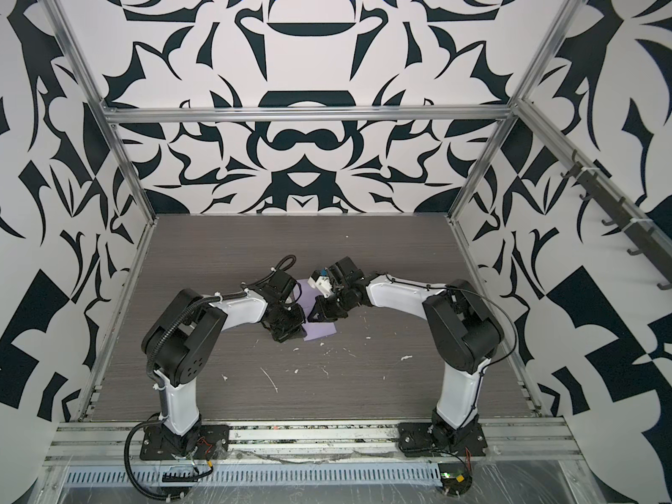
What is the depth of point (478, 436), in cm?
75.6
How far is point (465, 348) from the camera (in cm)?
50.5
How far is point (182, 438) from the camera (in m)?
0.64
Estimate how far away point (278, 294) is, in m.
0.78
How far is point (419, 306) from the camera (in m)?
0.58
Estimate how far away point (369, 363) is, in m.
0.88
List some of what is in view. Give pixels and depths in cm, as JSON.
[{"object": "small green circuit board", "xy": [457, 477], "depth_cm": 71.7}, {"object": "aluminium base rail front", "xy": [72, 443], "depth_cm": 76.5}, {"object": "white slotted cable duct", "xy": [94, 475], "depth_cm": 71.7}]
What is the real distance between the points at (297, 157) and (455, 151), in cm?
53.7
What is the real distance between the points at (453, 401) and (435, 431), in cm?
10.6
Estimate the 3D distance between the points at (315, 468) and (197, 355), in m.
0.45
